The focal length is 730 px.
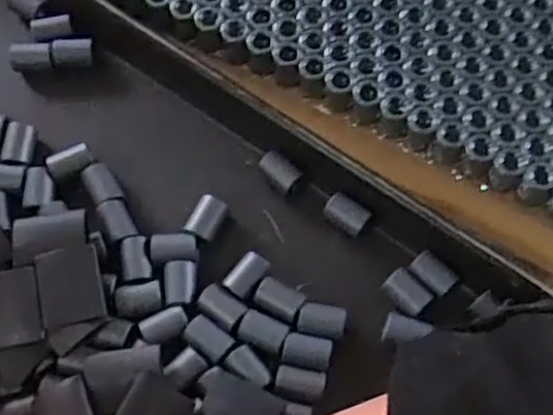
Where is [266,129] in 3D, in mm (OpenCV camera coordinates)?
(-5, -37, 349)

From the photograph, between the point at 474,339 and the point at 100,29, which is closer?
the point at 474,339

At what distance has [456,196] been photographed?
337mm

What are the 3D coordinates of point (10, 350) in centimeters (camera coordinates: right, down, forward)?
(-10.9, 5.9, 30.3)

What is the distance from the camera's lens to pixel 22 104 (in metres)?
0.366

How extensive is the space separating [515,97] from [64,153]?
210mm

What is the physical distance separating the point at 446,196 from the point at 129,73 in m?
0.167

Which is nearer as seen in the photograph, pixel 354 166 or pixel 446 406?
pixel 446 406

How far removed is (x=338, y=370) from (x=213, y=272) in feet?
0.228

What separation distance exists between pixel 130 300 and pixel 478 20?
0.687 feet

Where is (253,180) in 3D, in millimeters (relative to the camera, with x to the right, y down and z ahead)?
(-11, -13, 346)

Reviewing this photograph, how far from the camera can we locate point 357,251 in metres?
0.331

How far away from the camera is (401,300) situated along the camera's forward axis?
0.312m

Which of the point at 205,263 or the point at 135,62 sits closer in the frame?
the point at 205,263

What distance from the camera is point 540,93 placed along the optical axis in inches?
13.06

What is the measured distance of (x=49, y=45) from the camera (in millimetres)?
361

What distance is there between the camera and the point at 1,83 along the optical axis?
0.371 meters

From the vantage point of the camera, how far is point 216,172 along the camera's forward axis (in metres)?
0.348

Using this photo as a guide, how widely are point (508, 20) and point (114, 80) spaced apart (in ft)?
0.643

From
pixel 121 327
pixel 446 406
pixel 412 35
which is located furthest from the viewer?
pixel 412 35

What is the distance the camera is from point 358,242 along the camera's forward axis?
1.090 ft

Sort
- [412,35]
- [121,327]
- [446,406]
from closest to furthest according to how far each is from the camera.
[446,406], [121,327], [412,35]

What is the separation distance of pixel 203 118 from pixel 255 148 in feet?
0.100
